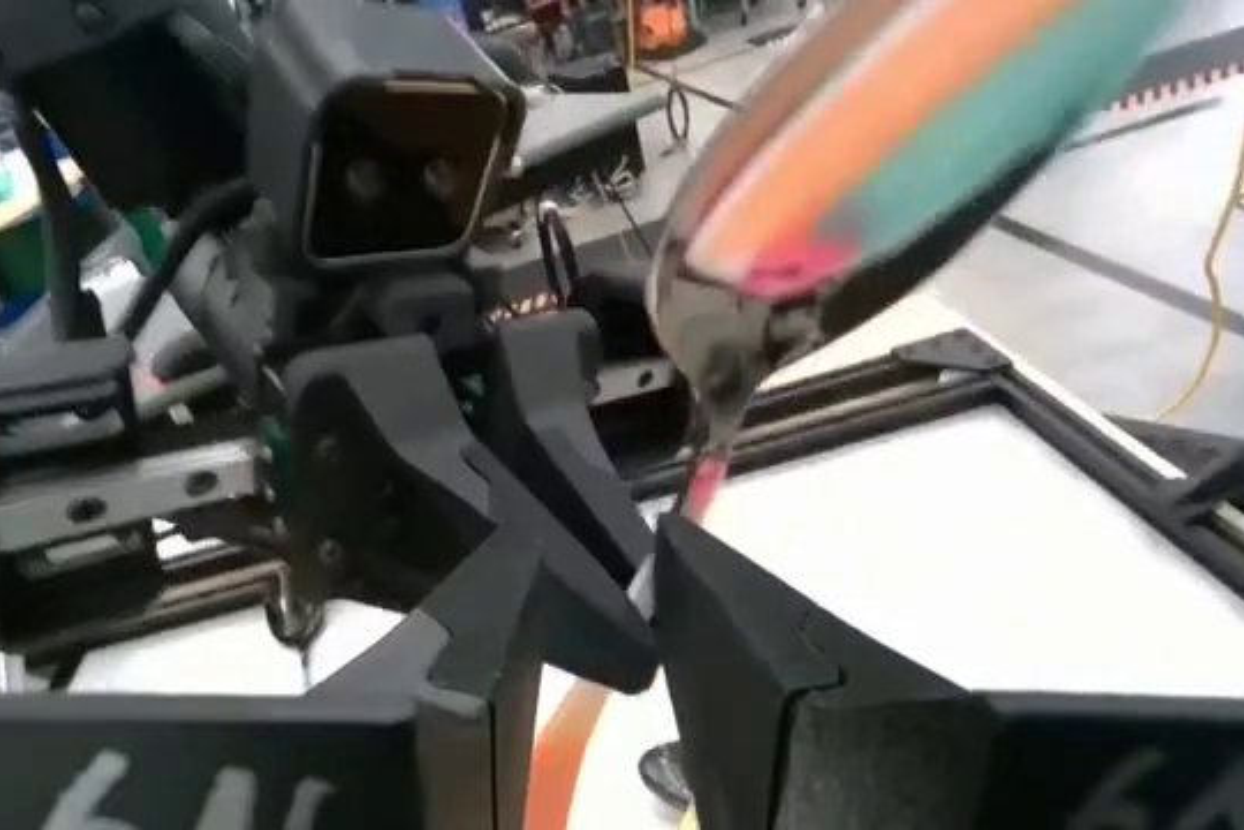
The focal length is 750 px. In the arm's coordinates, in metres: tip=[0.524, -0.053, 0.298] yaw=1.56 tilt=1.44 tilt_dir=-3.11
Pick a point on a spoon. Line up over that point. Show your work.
Spoon: pixel (897, 123)
Where the gripper would land: (632, 678)
Error right in the picture: about 0.043 m
Error up in the picture: about -0.007 m, ignoring height (the point only appears above the landing spot because of the viewpoint)
Picture right, in the arm's axes = (cos(yaw), sin(yaw)) = (cos(1.56), sin(1.56)) = (0.011, 1.000)
Picture up, in the arm's axes = (-sin(yaw), cos(yaw)) = (-1.000, 0.011)
Move = error right * picture right + error up * picture up = 0.043 * (0.011, 1.000) + (-0.007) * (-1.000, 0.011) = (0.007, 0.043) m
New position = tip + move = (0.524, -0.053) + (0.007, 0.043) = (0.531, -0.010) m
Length of the move = sqrt(0.007^2 + 0.043^2) = 0.044 m
Lined up before moving (within 0.02 m)? 0.044 >= 0.02, so no
